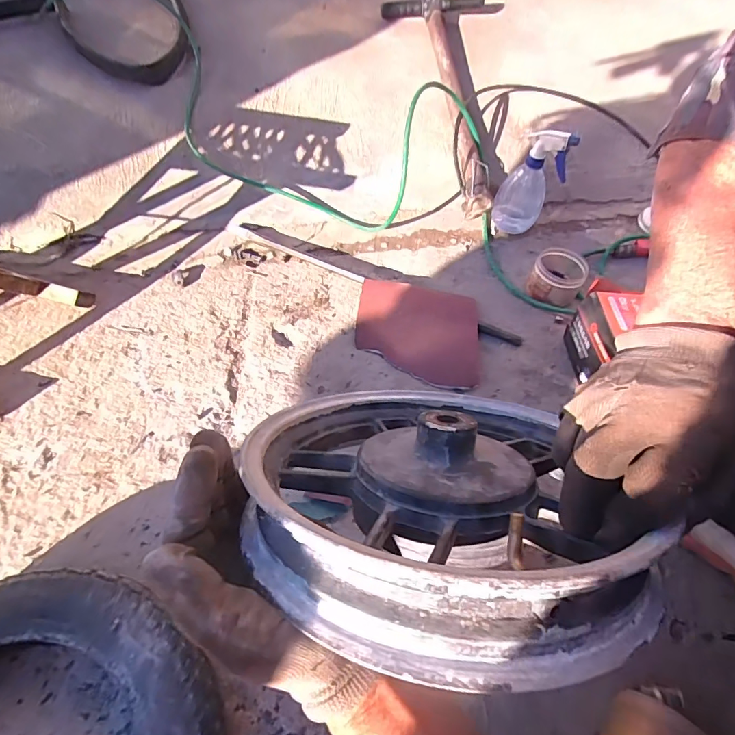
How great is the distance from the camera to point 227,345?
68.1 cm

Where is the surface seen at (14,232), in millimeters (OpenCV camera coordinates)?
(-624, -238, 777)

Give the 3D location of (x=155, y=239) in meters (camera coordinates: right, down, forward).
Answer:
(-0.386, -0.233, 0.799)

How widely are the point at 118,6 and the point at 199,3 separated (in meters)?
0.194

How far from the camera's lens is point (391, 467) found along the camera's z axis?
280mm

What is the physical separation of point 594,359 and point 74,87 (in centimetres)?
110.0

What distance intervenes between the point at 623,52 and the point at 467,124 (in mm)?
500

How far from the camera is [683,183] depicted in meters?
0.298

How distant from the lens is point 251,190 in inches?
32.74

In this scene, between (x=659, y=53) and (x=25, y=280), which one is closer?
(x=25, y=280)

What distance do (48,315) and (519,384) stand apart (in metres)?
0.740

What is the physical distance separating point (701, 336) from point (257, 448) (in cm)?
27.7

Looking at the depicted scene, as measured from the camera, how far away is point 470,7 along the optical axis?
3.459 ft

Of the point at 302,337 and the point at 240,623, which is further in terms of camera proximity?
the point at 302,337

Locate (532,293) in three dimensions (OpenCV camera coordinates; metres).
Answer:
(0.280, -0.126, 0.745)

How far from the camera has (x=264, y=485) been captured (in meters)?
0.240

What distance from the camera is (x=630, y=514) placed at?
217mm

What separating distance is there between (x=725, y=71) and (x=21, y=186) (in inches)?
39.19

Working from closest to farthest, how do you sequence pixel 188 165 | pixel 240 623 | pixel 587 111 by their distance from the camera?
pixel 240 623 < pixel 188 165 < pixel 587 111

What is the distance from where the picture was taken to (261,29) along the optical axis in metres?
1.049

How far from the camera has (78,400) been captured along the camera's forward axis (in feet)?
2.018

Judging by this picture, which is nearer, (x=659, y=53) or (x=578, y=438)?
(x=578, y=438)

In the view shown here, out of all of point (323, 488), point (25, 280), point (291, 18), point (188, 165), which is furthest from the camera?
point (291, 18)
